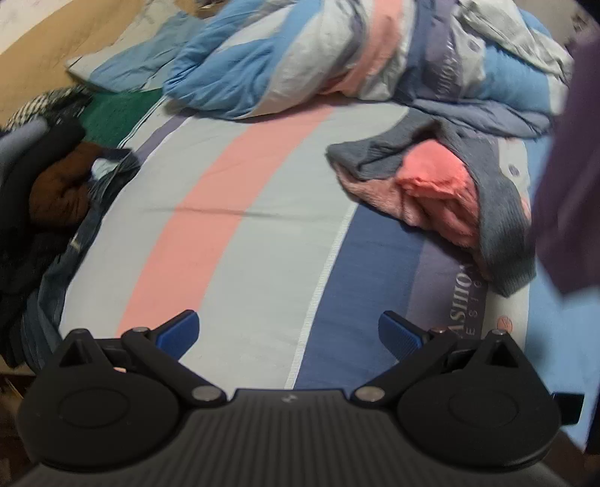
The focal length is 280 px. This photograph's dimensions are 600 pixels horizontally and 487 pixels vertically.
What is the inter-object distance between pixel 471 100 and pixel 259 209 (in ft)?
2.328

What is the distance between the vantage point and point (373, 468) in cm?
3.6

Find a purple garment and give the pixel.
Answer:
[566, 187]

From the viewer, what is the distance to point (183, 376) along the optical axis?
0.066 meters

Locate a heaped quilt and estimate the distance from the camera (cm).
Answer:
(338, 56), 53.9 cm

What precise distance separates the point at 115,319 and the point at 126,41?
1251 millimetres

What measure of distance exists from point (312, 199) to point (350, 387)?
1.175ft

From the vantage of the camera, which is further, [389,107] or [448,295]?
[389,107]

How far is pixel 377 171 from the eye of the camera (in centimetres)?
51.3

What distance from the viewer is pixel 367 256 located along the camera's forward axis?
48.1 cm

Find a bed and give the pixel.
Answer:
[240,210]

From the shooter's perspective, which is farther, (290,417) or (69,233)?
(69,233)

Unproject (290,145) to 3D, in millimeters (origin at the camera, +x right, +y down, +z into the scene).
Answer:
(5, -241, 626)

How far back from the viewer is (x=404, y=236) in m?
0.490

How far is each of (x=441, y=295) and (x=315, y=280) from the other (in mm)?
235

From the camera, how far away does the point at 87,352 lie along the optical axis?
2.64 inches

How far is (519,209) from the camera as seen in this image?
36.2 centimetres

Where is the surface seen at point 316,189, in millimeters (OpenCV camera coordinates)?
(57, -116, 557)

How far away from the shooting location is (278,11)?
0.571 m
